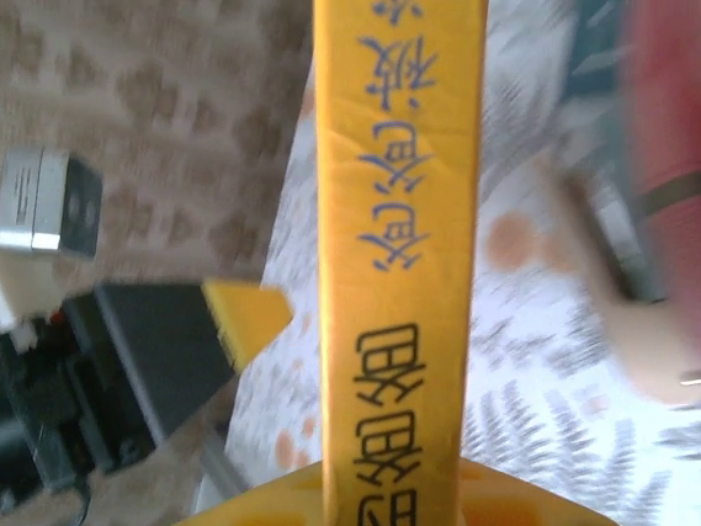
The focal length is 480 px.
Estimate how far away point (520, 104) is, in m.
0.326
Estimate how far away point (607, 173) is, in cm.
27.1
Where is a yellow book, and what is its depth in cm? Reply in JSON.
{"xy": [398, 60], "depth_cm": 4.5}
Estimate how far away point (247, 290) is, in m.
0.181
